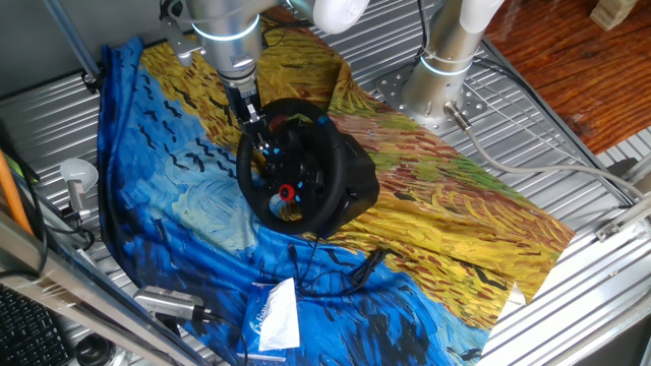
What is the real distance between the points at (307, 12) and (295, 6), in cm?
2.9
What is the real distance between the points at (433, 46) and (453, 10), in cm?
10.7
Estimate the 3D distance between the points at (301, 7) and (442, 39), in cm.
46.1
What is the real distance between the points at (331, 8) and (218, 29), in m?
0.166
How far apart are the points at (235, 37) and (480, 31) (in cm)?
54.8
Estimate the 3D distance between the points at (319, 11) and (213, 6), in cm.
14.2
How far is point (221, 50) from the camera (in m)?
0.694
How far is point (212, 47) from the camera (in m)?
0.696
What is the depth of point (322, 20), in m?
0.623
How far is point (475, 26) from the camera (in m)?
0.948
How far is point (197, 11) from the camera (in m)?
0.636
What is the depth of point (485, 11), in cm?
91.1
